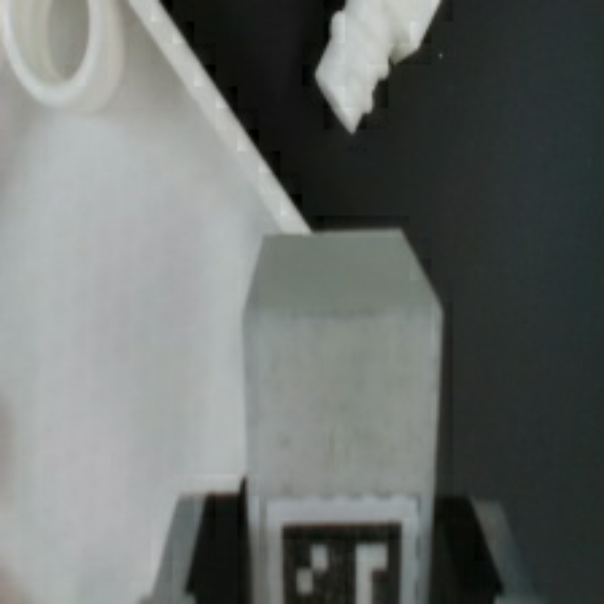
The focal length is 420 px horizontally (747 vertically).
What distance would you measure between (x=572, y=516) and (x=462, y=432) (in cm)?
6.5

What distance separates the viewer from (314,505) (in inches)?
2.77

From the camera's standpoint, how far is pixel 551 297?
0.652 feet

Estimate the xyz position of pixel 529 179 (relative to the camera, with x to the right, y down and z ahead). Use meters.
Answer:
(0.100, -0.030, 0.192)

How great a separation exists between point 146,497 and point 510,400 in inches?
6.68

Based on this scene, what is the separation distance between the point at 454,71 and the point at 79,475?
0.623ft

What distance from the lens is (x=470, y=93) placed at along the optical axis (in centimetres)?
18.6

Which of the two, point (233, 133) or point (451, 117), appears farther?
point (451, 117)

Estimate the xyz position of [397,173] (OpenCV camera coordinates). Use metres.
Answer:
(0.040, -0.030, 0.187)

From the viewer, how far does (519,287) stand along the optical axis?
0.646ft

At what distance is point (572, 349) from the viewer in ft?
0.664

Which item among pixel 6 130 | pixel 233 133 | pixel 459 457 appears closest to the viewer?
pixel 233 133

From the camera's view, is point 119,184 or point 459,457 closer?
point 119,184

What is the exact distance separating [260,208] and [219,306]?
0.096ft

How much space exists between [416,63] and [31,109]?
0.159 meters

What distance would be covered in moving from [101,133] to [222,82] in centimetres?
5.0

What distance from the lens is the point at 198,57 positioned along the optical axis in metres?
0.175

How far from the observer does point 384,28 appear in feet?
0.514

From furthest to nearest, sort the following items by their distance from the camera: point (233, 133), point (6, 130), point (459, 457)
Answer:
point (459, 457) > point (6, 130) > point (233, 133)

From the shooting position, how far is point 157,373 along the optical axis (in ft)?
0.604

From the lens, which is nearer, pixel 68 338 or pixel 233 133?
pixel 233 133

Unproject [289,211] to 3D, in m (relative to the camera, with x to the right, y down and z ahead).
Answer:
(-0.006, -0.018, 0.155)

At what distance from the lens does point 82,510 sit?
0.187 m
